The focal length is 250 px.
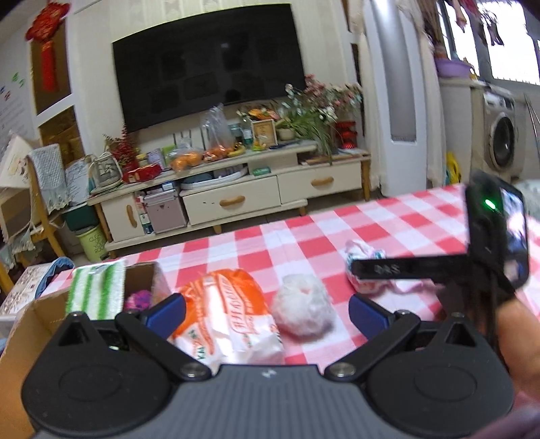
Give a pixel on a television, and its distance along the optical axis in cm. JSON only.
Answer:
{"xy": [209, 64], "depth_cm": 121.2}

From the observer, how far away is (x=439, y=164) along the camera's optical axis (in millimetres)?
1235

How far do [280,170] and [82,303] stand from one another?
1256 mm

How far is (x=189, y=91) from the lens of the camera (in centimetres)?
126.8

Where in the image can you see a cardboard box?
(41, 321)

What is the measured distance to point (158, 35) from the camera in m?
1.056

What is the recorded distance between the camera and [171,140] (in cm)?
142.1

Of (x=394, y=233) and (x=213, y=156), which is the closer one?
(x=394, y=233)

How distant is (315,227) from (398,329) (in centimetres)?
39.1

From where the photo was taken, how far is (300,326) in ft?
0.761

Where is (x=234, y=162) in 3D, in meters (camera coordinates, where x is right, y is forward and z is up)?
(-0.181, 1.276, 0.387)

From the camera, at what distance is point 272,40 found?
118.7 centimetres

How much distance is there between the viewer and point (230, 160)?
1267 millimetres

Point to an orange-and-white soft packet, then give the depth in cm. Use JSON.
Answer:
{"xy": [230, 321], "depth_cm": 20.4}

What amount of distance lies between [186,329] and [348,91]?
1574 mm

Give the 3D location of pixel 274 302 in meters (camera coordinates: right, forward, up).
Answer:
(0.006, 0.248, -0.066)

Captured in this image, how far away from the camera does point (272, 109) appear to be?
1.441 metres

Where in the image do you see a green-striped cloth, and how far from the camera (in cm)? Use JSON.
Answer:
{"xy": [96, 287], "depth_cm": 20.0}

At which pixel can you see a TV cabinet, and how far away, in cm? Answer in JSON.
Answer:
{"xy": [236, 189], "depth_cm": 132.6}

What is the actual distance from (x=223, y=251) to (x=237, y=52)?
1360 millimetres

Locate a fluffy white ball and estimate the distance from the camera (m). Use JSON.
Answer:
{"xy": [302, 311], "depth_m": 0.233}

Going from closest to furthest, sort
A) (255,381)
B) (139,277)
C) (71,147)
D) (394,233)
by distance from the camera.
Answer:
(255,381), (139,277), (394,233), (71,147)

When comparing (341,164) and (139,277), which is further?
(341,164)
